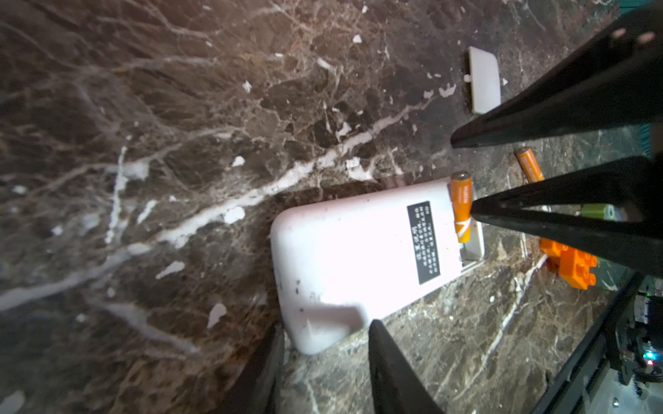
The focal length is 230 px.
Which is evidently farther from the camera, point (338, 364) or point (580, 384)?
point (580, 384)

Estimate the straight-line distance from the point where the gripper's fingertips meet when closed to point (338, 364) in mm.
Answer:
30

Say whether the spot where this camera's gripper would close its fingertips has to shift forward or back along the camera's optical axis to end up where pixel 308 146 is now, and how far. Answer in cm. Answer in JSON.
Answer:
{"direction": "forward", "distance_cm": 1.8}

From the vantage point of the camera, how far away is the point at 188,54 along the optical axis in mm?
91

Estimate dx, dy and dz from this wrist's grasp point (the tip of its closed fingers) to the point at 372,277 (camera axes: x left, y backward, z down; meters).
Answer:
(-0.022, -0.006, -0.020)

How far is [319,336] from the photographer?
3.40 inches

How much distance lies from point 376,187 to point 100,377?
129mm

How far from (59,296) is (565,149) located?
1.338ft

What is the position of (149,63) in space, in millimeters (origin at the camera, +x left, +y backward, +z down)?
(64, -85, -47)

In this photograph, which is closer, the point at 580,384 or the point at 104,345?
the point at 104,345

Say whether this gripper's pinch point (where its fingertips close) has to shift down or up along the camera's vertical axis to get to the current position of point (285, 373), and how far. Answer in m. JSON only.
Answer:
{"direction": "down", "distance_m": 0.019}

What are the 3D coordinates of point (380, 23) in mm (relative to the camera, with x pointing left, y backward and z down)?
(-34, -140, -100)

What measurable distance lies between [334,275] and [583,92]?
0.344 ft

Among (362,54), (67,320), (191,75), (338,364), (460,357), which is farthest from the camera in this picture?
(460,357)

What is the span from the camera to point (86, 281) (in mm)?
73

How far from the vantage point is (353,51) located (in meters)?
0.129

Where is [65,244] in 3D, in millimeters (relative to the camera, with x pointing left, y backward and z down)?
(80, -72, 13)

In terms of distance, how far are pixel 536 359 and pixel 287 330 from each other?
23.9 cm

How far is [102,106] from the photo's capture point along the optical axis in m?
0.078

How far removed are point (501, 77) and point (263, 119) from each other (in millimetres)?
221

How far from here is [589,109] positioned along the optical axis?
3.07 inches

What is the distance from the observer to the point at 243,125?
9.9cm

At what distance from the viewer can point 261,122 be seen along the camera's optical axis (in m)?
0.102

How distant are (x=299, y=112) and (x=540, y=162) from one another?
253 mm

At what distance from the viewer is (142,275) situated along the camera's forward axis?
0.080m

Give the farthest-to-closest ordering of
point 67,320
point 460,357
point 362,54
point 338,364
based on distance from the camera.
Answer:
1. point 460,357
2. point 362,54
3. point 338,364
4. point 67,320
